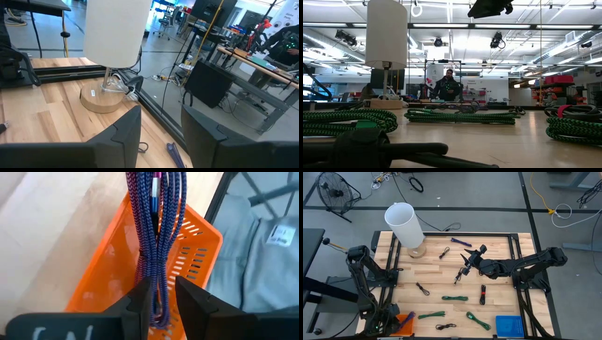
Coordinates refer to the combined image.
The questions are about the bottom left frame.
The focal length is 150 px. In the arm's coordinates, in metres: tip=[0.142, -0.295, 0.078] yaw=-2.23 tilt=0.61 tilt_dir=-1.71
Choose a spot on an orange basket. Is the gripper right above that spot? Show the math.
Orange basket: at (112, 265)
Going straight down, the gripper lands at: (121, 269)
Error right in the image ~ -0.011 m
Error up in the image ~ 0.006 m
Image right, in the arm's axes = (cos(yaw), sin(yaw)) = (cos(-2.23), sin(-2.23)) = (-0.612, -0.790)
Image up, in the arm's axes = (-sin(yaw), cos(yaw)) = (0.790, -0.612)
Move = error right * image right + error up * image up = -0.011 * (-0.612, -0.790) + 0.006 * (0.790, -0.612) = (0.011, 0.005) m
Goal = tip + move = (0.142, -0.295) + (0.011, 0.005) = (0.153, -0.290) m
Distance to move = sqrt(0.011**2 + 0.005**2) = 0.012 m
Lined up (within 0.02 m)? 0.012 < 0.02, so yes
